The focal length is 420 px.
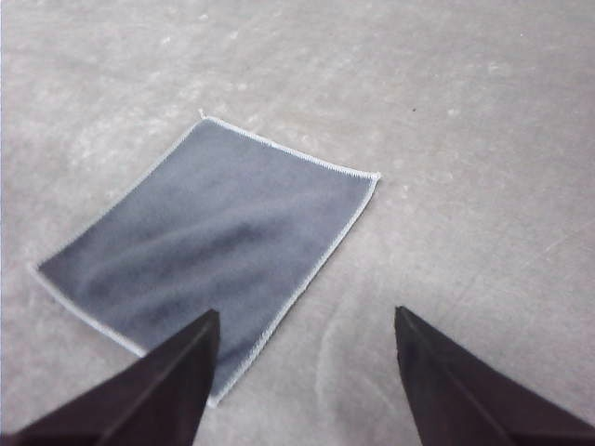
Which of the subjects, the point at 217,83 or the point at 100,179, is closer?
the point at 100,179

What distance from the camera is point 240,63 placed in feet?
1.834

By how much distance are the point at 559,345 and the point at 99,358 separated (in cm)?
34.6

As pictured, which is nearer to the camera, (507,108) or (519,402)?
(519,402)

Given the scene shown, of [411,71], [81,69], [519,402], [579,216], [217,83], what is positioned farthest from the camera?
[81,69]

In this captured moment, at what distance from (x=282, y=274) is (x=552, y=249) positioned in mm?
223

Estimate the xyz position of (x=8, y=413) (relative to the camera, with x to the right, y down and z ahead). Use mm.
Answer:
(-227, 147, 319)

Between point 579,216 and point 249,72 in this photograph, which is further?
point 249,72

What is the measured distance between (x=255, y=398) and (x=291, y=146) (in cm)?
25.7

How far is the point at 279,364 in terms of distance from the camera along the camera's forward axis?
0.317 m

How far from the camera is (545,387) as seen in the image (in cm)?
28.4

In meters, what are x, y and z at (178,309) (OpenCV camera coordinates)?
(-0.106, 0.073, 0.351)

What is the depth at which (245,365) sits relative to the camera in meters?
0.318

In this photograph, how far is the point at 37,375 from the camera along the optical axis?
1.097 feet

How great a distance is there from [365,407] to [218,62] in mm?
466

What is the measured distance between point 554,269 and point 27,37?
807mm

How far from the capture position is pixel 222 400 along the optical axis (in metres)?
0.306

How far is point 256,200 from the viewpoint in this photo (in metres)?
0.413

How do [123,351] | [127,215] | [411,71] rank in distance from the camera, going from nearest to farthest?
1. [123,351]
2. [127,215]
3. [411,71]

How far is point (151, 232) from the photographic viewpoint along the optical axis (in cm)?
40.1

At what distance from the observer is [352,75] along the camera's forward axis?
513mm

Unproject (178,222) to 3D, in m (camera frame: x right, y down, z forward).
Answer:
(-0.123, 0.001, 0.407)

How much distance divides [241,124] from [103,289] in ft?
0.763
